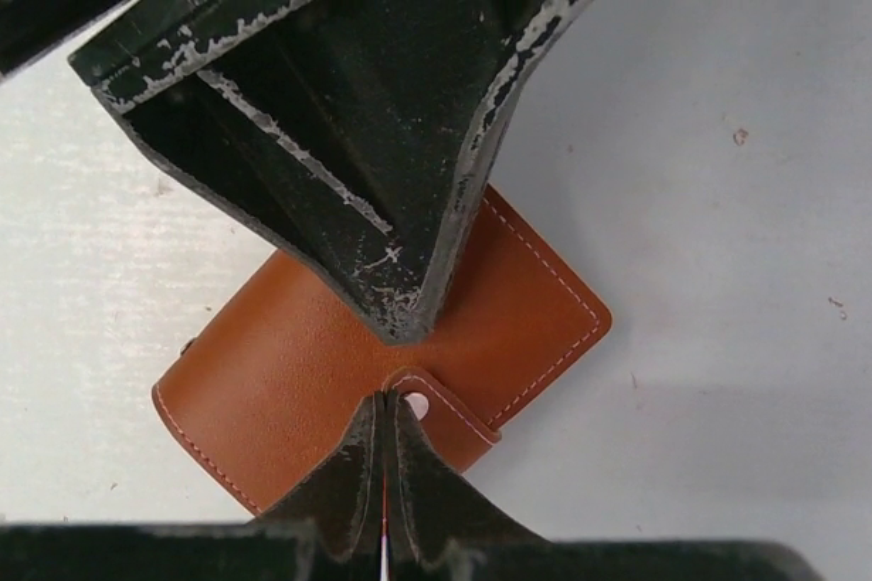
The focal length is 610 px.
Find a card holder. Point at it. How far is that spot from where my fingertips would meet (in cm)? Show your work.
Where the fingertips would meet: at (384, 410), depth ~ 14.9 cm
Card holder: at (258, 396), depth ~ 15.7 cm
Forward = object depth - fingertip depth = 15.7 - 14.9 = 0.8 cm
Right of the fingertips ~ -3.2 cm
Down from the fingertips ~ -0.3 cm
Distance = sqrt(forward**2 + right**2 + down**2) = sqrt(0.8**2 + (-3.2)**2 + (-0.3)**2) = 3.3 cm
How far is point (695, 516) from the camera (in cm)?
19.1
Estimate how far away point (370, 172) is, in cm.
10.7
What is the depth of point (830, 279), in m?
0.17
